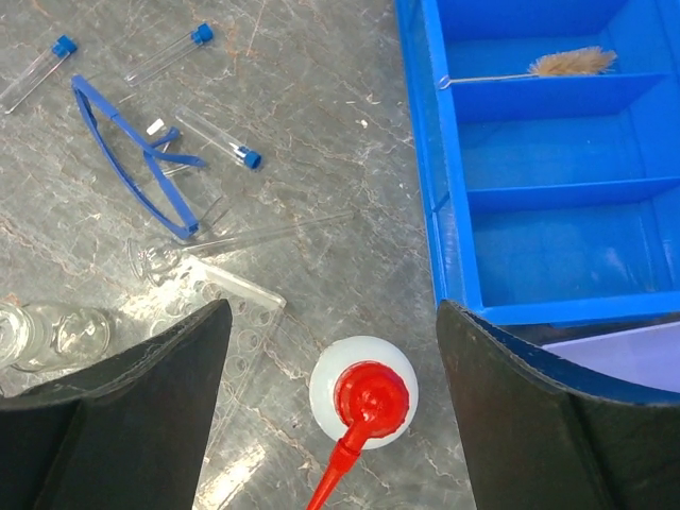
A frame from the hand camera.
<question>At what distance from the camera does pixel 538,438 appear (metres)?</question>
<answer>About 0.077 metres from the camera.</answer>
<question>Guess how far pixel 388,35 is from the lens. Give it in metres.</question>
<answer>Looks like 0.379 metres.</answer>
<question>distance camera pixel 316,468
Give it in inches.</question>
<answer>That's 11.9 inches.</answer>
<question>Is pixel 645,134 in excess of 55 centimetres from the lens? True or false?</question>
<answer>False</answer>
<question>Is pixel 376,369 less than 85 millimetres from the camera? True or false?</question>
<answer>False</answer>
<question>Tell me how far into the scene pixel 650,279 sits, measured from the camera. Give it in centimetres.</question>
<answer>Approximately 33.4 centimetres.</answer>
